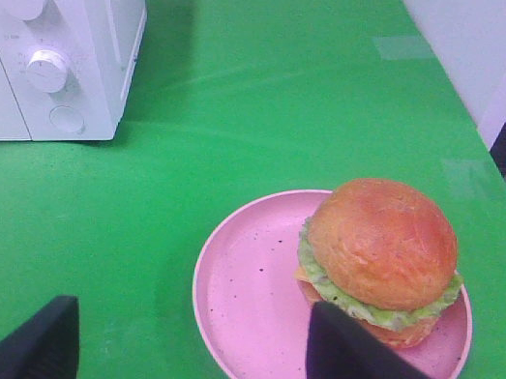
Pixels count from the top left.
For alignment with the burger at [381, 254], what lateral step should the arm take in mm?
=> right 125 mm
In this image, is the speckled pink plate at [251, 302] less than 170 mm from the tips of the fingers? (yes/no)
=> no
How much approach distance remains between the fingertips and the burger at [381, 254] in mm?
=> about 184 mm
